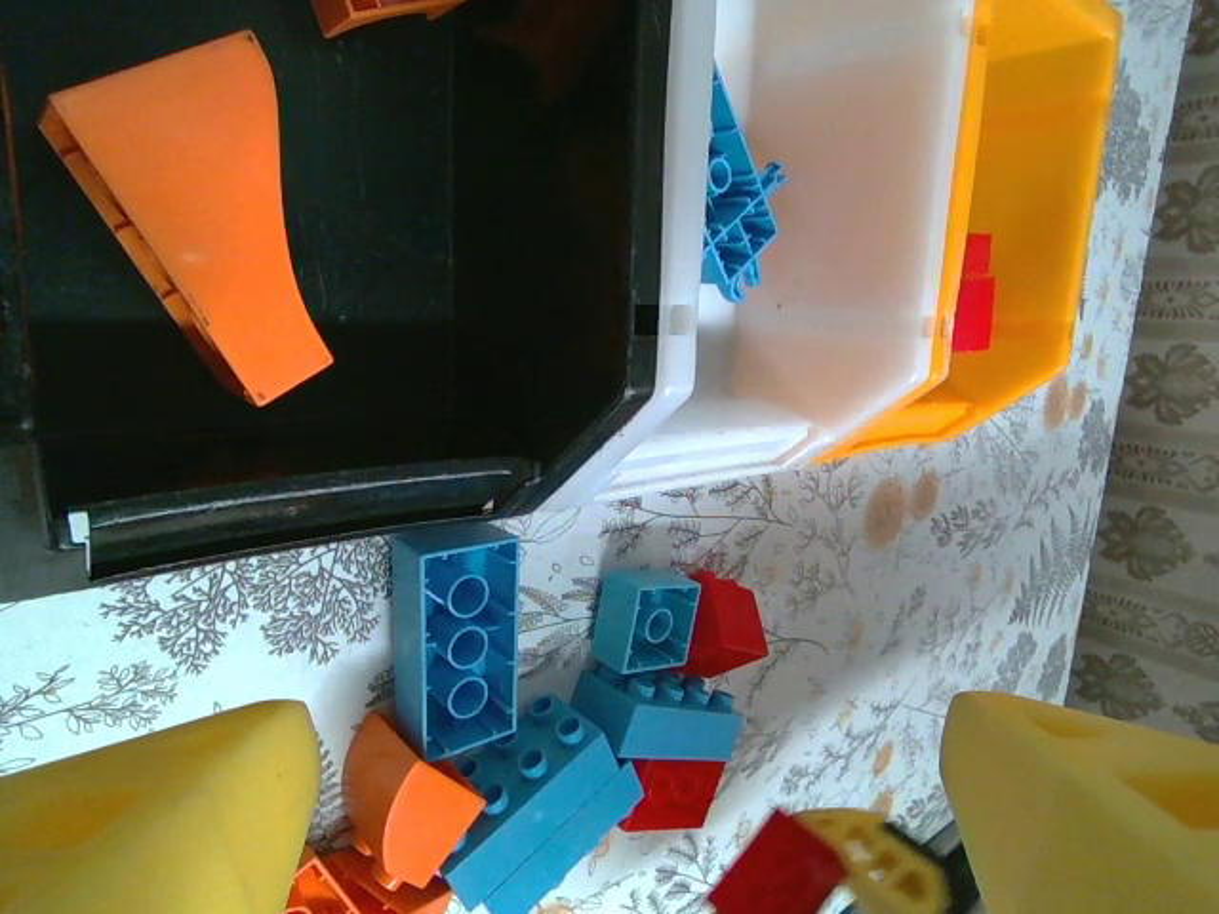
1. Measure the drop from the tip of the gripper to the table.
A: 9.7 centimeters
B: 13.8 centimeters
B
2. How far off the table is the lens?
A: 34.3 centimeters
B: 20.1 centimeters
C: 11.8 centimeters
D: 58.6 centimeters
B
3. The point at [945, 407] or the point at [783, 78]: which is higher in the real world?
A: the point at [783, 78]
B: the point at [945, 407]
B
